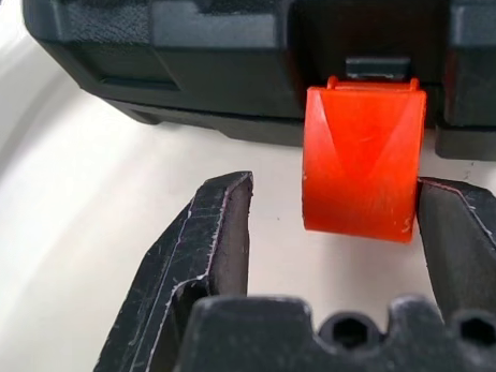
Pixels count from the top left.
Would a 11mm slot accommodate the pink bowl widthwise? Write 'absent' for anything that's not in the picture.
absent
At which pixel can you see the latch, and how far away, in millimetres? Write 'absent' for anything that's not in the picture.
(362,161), 98mm
